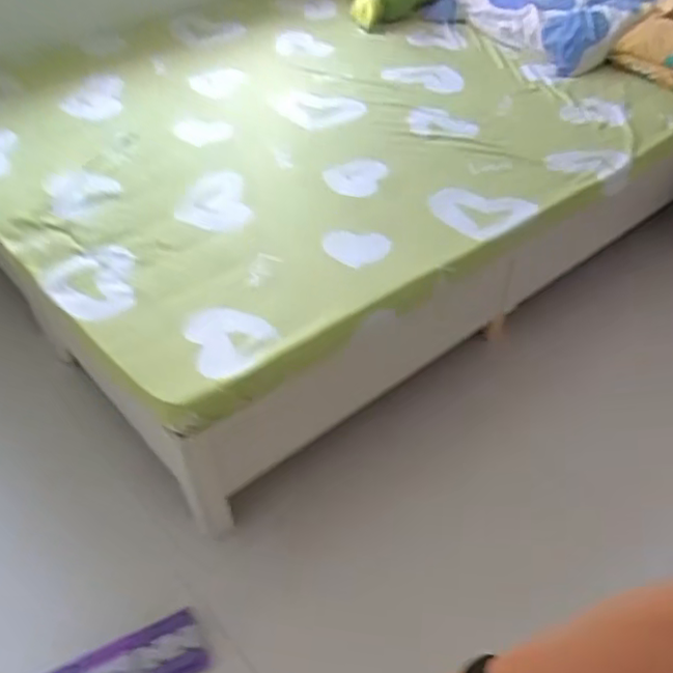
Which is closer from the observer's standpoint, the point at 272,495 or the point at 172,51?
the point at 272,495

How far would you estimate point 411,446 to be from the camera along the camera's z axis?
5.328 feet

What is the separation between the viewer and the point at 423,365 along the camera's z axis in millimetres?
1588

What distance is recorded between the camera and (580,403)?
5.919 ft

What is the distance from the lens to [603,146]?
1.700m

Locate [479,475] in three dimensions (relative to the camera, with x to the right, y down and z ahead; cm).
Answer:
(37.6, 36.6, 170.9)

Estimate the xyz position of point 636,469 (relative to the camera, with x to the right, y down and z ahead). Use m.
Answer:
(0.847, 0.376, 1.819)

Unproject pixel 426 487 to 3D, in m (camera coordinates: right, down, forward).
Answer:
(0.230, 0.388, 1.665)

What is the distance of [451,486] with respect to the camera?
5.536ft

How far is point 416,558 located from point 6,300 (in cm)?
131.2

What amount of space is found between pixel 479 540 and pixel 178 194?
1.117 meters

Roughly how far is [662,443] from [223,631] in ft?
4.254

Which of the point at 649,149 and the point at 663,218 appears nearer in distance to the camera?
the point at 649,149

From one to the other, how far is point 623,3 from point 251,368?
1.430 m

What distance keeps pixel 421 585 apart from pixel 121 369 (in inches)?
37.78

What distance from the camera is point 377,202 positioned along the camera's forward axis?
1.415 meters

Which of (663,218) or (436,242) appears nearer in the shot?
(436,242)

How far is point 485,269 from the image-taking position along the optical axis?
1452mm

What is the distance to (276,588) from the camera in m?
1.500

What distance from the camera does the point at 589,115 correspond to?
1664mm

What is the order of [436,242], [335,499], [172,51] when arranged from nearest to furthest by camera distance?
[436,242] → [335,499] → [172,51]

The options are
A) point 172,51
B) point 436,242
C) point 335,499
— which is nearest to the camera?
point 436,242

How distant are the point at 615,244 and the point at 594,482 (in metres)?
0.656
